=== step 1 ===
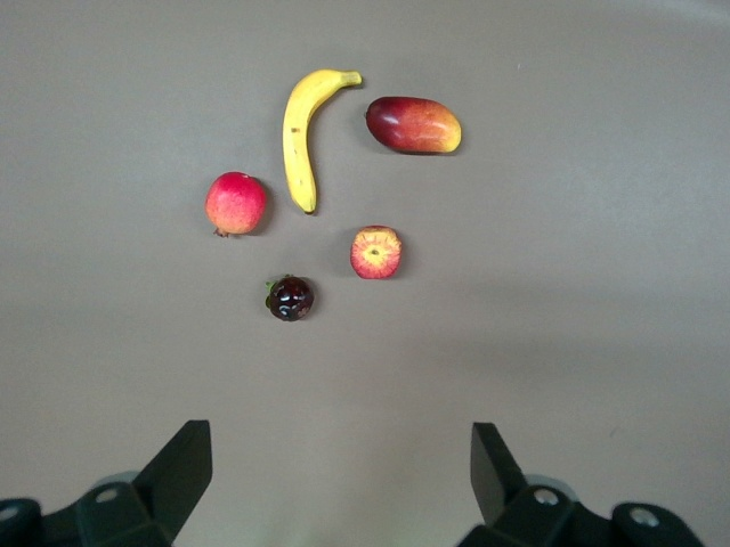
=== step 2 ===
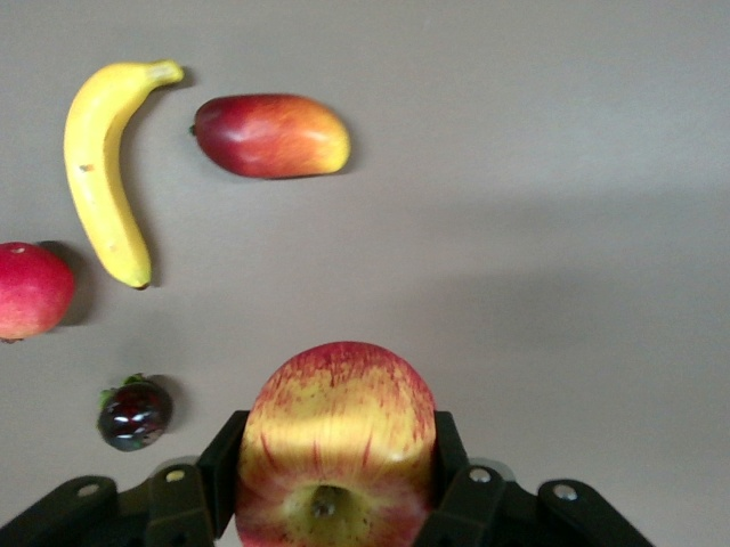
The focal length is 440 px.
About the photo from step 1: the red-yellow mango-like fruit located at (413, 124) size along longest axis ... 4.6 inches
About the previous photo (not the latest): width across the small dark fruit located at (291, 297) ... 2.3 inches
